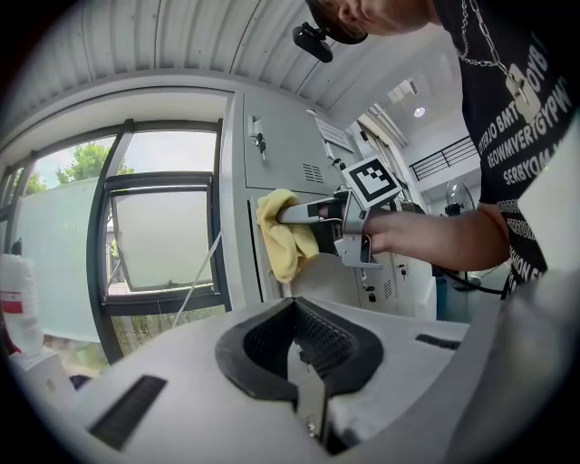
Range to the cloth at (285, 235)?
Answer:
23.0 centimetres
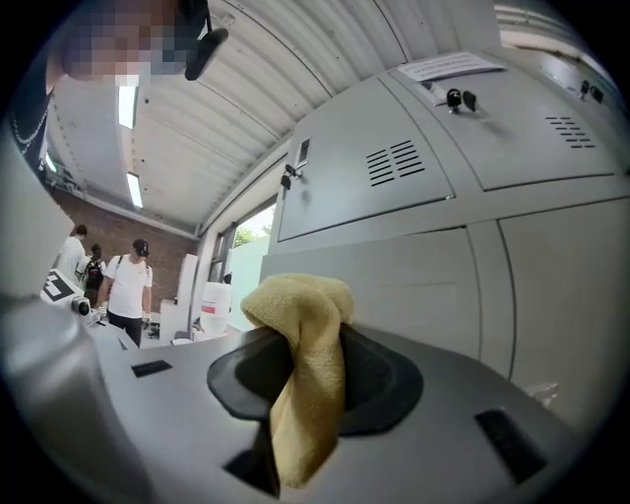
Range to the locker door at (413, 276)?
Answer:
11.5 centimetres
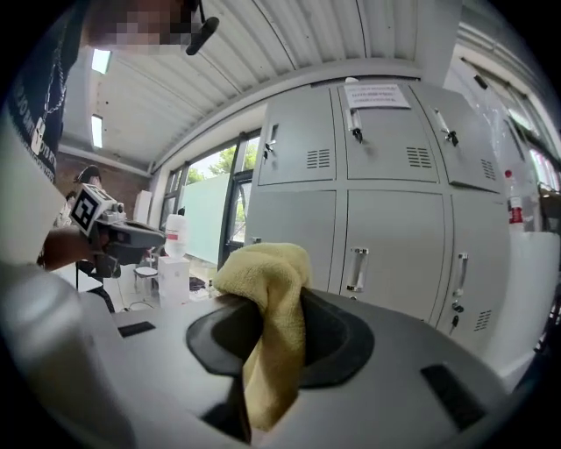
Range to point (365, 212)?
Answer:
29.3 centimetres
